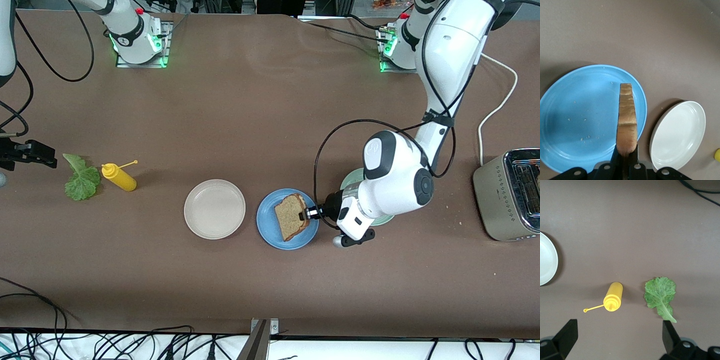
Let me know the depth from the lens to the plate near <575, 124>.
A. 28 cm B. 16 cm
A
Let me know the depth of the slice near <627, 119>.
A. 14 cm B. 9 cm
A
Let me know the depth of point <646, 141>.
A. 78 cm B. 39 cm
B
